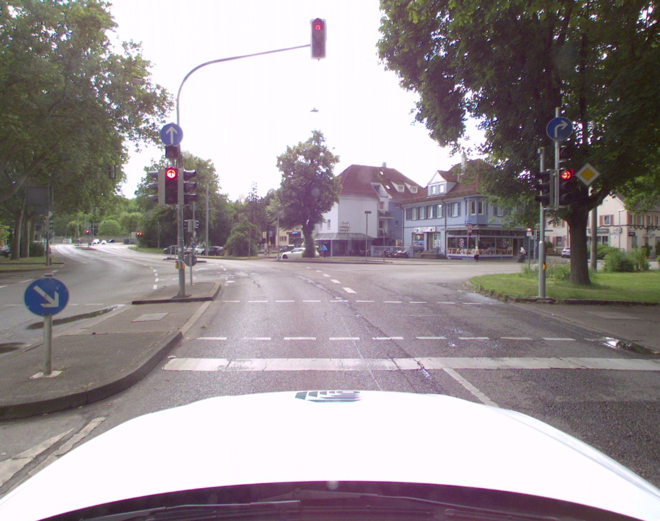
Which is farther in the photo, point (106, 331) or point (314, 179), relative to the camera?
point (314, 179)

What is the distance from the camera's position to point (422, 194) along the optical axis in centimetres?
5287

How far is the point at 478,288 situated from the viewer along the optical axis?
1326 centimetres

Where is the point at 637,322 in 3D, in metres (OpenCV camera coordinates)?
(6.02, 1.19, 7.98)

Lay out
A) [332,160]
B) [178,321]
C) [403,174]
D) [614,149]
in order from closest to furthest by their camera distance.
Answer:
[178,321]
[614,149]
[332,160]
[403,174]

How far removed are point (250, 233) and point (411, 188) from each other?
105 ft

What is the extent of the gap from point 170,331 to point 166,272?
16450mm

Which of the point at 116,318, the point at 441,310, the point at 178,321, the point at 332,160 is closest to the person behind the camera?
the point at 178,321

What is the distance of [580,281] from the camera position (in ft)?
47.9

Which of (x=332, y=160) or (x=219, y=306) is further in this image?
(x=332, y=160)

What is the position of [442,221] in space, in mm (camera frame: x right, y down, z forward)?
(13501, -4716, 48127)

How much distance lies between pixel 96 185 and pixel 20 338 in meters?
32.0

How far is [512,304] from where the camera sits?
10321mm

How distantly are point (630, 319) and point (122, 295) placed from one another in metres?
12.9

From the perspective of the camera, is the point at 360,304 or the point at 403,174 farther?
the point at 403,174

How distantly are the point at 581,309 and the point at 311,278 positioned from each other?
33.4 feet

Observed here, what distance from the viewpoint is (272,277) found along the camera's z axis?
17784 mm

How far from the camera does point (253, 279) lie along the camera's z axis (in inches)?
659

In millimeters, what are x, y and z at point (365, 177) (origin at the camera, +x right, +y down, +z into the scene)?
(5421, -12797, 61441)

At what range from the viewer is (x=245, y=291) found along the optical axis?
12.4m

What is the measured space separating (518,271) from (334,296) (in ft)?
54.9

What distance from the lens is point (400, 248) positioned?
4987cm

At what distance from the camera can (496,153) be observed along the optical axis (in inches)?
673
